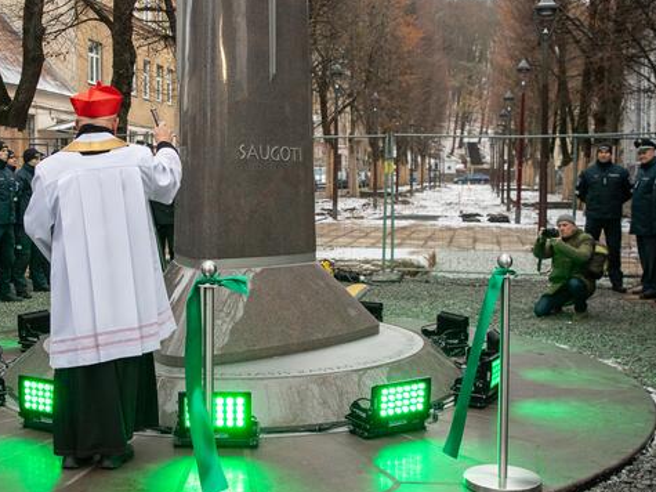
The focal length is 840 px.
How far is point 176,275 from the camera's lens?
645 centimetres

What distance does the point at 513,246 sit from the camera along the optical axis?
20384mm

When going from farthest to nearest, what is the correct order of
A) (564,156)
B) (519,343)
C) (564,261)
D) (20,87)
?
(564,156)
(20,87)
(564,261)
(519,343)

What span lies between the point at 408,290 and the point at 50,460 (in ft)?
29.8

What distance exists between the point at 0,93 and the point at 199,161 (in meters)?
10.3

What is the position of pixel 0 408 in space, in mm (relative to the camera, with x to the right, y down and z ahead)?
(-2354, 1172, 5909)

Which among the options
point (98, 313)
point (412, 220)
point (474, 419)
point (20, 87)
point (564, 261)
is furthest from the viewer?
point (412, 220)

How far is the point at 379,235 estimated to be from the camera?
2339cm

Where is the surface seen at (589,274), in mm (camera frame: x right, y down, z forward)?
(3262, 352, 10999)

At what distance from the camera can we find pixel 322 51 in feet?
118

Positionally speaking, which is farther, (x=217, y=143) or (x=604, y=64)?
(x=604, y=64)

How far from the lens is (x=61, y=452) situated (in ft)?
15.4

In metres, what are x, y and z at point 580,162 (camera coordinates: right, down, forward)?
(9.02, -3.01, 31.27)

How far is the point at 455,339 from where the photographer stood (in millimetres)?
7739

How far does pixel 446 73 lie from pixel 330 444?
255 feet

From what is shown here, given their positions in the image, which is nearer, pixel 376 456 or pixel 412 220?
pixel 376 456

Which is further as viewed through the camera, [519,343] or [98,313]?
[519,343]

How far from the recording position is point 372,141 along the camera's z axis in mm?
33177

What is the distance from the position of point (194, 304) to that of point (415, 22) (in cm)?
5575

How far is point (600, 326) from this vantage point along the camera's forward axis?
1037 centimetres

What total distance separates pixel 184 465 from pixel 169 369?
1.14 meters

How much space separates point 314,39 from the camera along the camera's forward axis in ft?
99.6

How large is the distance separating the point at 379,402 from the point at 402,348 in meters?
1.23
